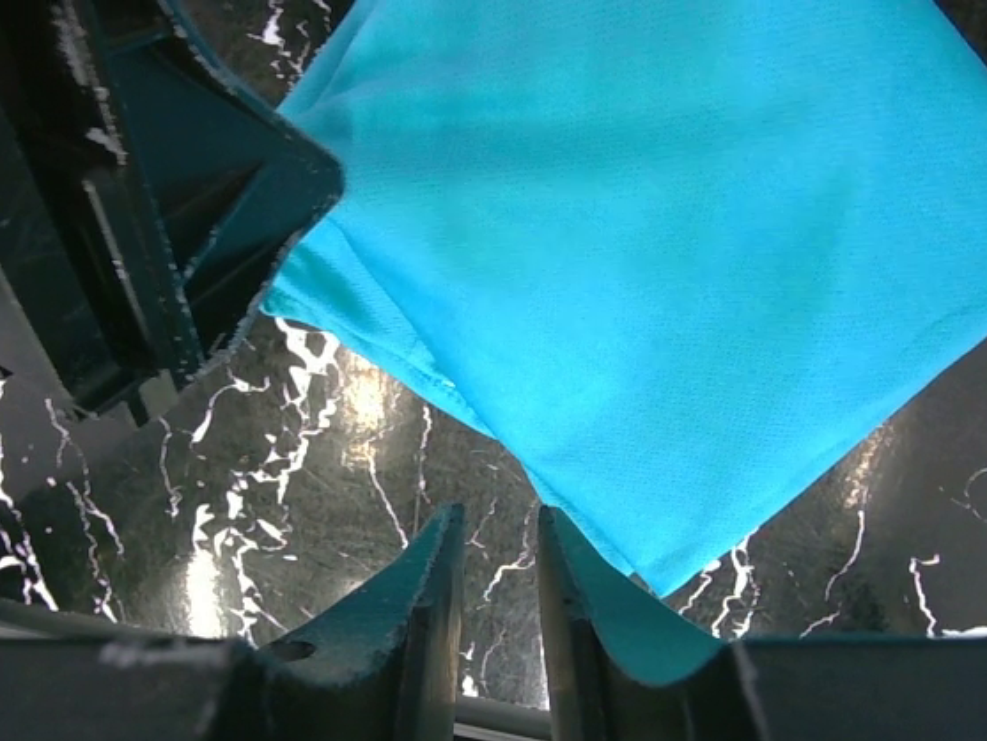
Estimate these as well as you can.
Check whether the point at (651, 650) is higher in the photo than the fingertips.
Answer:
No
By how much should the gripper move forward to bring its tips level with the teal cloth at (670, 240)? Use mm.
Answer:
85 mm
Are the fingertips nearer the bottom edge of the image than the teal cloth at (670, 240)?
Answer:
Yes
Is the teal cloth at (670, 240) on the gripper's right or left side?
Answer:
Right
